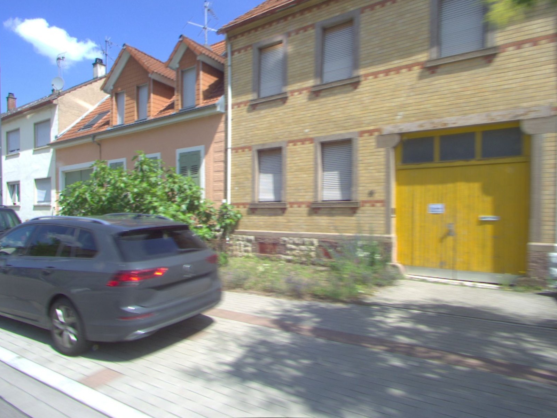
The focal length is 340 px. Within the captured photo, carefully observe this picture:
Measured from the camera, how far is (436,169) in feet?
25.6

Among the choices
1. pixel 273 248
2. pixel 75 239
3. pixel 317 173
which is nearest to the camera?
pixel 75 239

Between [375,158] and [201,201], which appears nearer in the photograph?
[375,158]

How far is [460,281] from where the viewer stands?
24.6 feet

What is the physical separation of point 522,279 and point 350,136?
467 cm

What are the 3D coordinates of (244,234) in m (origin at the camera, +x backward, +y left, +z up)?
(-10.38, 1.04, -0.74)

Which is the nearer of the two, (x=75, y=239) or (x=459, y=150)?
(x=75, y=239)

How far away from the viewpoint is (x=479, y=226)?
7.33m

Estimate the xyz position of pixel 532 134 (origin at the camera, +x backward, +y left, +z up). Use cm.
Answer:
(-668, -486, 136)

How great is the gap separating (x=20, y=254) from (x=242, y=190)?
22.2 ft

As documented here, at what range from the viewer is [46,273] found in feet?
12.3

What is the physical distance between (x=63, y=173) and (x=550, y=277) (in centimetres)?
1884

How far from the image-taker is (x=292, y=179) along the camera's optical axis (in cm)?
954

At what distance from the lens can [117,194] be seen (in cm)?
887

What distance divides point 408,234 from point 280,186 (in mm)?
3730

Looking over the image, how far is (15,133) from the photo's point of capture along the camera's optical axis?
19688mm

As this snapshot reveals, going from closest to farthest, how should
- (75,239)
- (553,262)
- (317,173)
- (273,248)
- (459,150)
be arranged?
(75,239) → (553,262) → (459,150) → (317,173) → (273,248)

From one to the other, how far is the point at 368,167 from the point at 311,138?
1.77 metres

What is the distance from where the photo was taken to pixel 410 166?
26.4ft

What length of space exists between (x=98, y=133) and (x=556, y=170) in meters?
15.0

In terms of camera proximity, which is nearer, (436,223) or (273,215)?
(436,223)

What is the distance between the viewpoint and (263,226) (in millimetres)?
10089

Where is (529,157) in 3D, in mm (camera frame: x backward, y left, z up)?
(-6859, -4936, 961)
